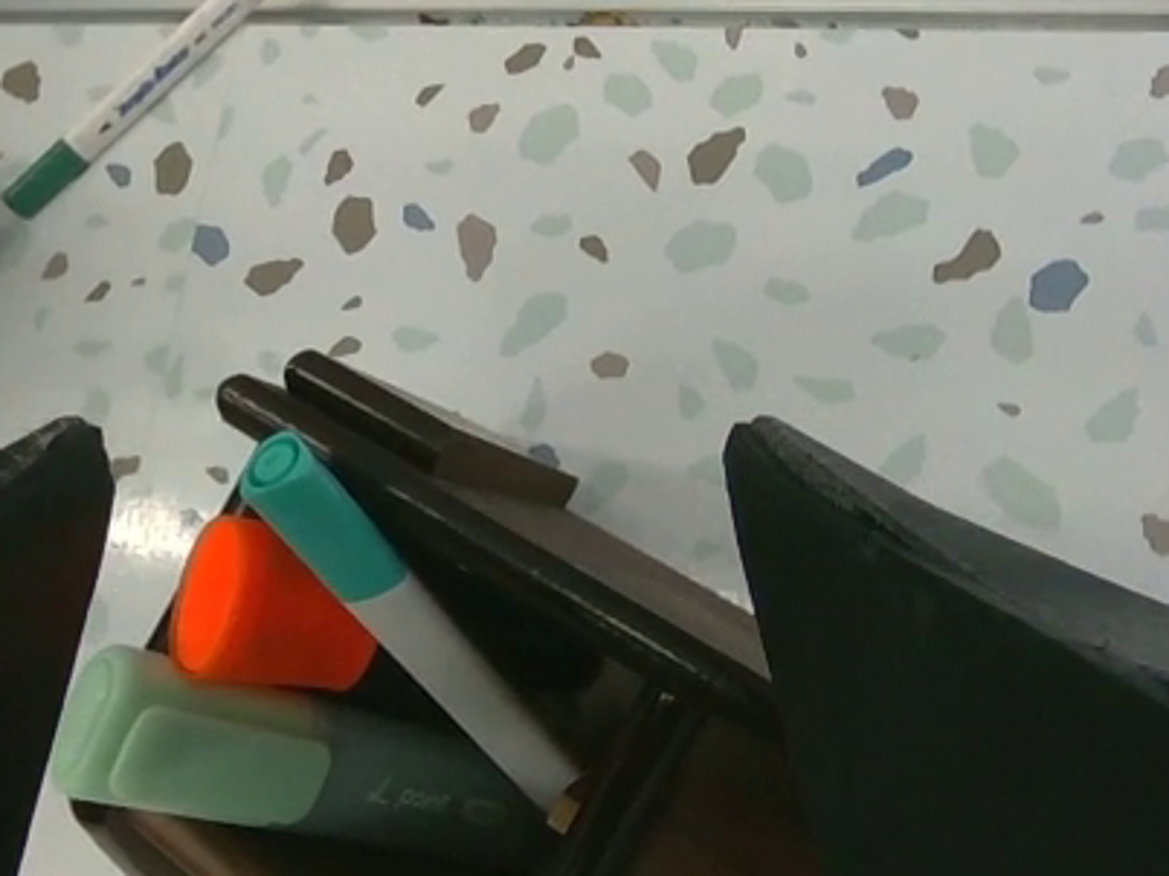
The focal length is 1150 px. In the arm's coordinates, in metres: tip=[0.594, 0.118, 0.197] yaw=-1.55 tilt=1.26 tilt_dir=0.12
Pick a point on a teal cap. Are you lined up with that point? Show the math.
Teal cap: pixel (288, 485)
Going straight down, the gripper lands at: (474, 491)
Offset right in the image ≈ -0.023 m
Offset up in the image ≈ -0.002 m
Image right, in the arm's axes = (cos(yaw), sin(yaw)) = (cos(-1.55), sin(-1.55)) = (0.021, -1.000)
Image up, in the arm's axes = (-sin(yaw), cos(yaw)) = (1.000, 0.021)
Move = offset right × image right + offset up × image up = -0.023 × (0.021, -1.000) + (-0.002) × (1.000, 0.021) = (-0.002, 0.023) m
Target = tip + move = (0.594, 0.118) + (-0.002, 0.023) = (0.592, 0.141) m
Length of the move = √((-0.002)² + 0.023²) = 0.023 m
Lined up (within 0.02 m)? 0.023 ≥ 0.02, so no
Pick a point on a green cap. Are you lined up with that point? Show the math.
Green cap: pixel (47, 175)
Going straight down, the gripper lands at: (474, 491)
Offset right in the image ≈ -0.184 m
Offset up in the image ≈ 0.146 m
Image right, in the arm's axes = (cos(yaw), sin(yaw)) = (cos(-1.55), sin(-1.55)) = (0.021, -1.000)
Image up, in the arm's axes = (-sin(yaw), cos(yaw)) = (1.000, 0.021)
Move = offset right × image right + offset up × image up = -0.184 × (0.021, -1.000) + 0.146 × (1.000, 0.021) = (0.142, 0.187) m
Target = tip + move = (0.594, 0.118) + (0.142, 0.187) = (0.736, 0.305) m
Length of the move = √(0.142² + 0.187²) = 0.235 m
Lined up (within 0.02 m)? 0.235 ≥ 0.02, so no
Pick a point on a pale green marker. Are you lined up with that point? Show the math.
Pale green marker: pixel (210, 27)
Going straight down, the gripper lands at: (474, 491)
Offset right in the image ≈ -0.127 m
Offset up in the image ≈ 0.197 m
Image right, in the arm's axes = (cos(yaw), sin(yaw)) = (cos(-1.55), sin(-1.55)) = (0.021, -1.000)
Image up, in the arm's axes = (-sin(yaw), cos(yaw)) = (1.000, 0.021)
Move = offset right × image right + offset up × image up = -0.127 × (0.021, -1.000) + 0.197 × (1.000, 0.021) = (0.194, 0.131) m
Target = tip + move = (0.594, 0.118) + (0.194, 0.131) = (0.788, 0.249) m
Length of the move = √(0.194² + 0.131²) = 0.234 m
Lined up (within 0.02 m)? 0.234 ≥ 0.02, so no
